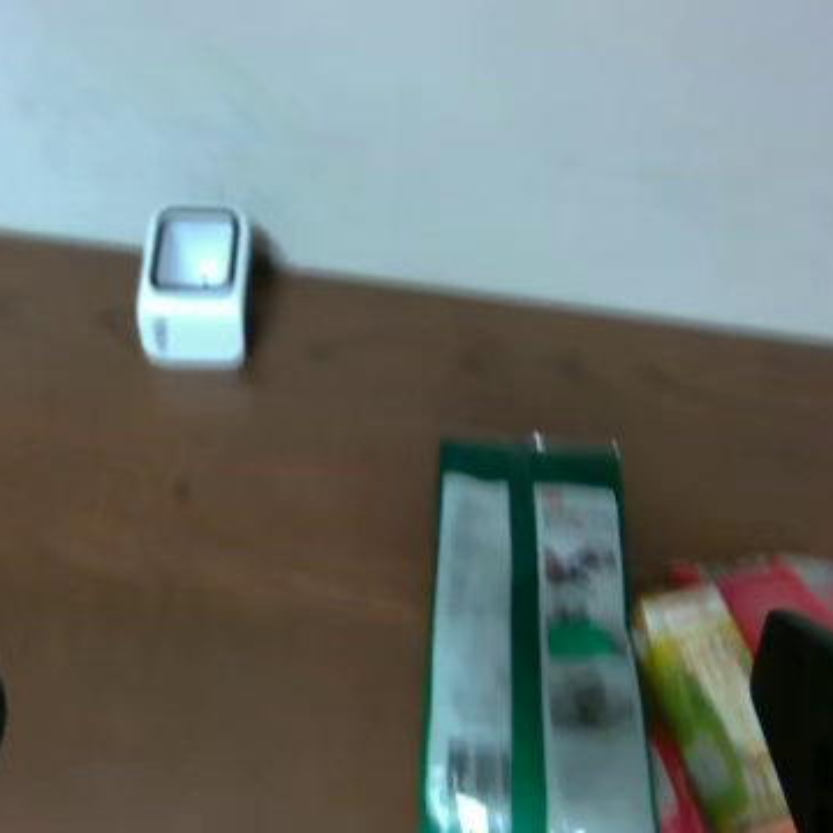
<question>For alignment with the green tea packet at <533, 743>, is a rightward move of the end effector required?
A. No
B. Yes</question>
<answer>B</answer>
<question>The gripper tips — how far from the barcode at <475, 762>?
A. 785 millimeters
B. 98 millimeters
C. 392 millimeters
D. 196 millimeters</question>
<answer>C</answer>
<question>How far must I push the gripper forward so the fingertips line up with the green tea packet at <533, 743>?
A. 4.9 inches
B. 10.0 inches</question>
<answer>B</answer>
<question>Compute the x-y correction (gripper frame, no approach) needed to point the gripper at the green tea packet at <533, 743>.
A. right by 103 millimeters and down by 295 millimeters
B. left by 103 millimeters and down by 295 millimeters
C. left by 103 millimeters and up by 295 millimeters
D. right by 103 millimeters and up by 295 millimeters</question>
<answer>A</answer>
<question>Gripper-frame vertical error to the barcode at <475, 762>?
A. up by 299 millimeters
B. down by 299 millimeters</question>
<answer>B</answer>
